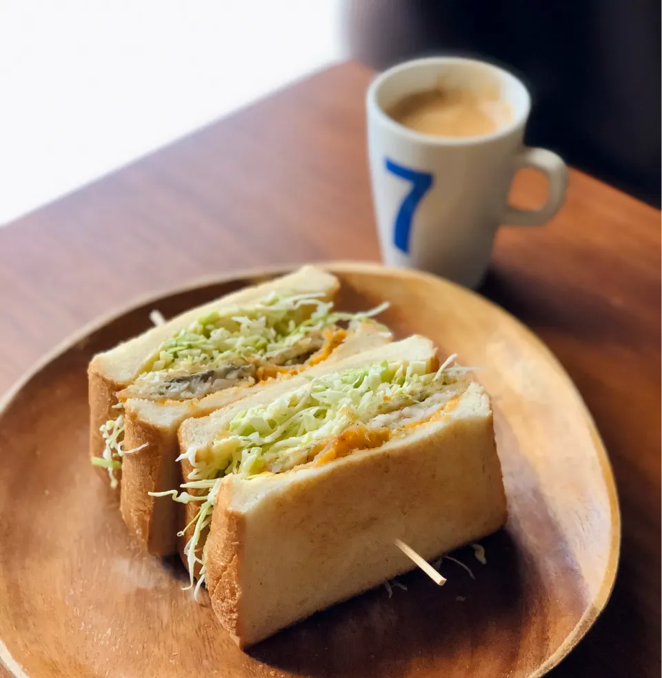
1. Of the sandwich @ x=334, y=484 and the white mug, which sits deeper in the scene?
white mug
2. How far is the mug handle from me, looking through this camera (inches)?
21
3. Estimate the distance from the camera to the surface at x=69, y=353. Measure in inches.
19
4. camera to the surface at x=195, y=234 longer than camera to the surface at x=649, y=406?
Yes
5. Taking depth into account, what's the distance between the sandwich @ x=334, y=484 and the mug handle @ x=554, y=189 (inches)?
8
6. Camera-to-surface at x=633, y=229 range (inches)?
23
